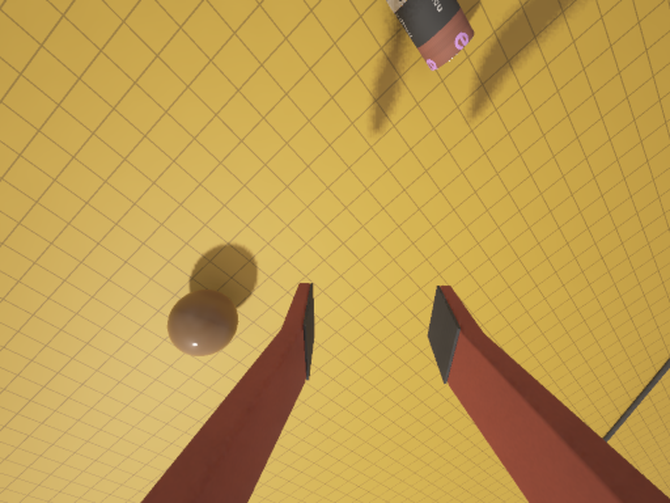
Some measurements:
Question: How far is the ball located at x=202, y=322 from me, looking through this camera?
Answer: approximately 14.8 centimetres

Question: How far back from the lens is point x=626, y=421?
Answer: approximately 30.3 centimetres

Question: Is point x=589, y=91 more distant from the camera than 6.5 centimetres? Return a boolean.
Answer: true

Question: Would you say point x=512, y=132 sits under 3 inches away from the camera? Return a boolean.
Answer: false

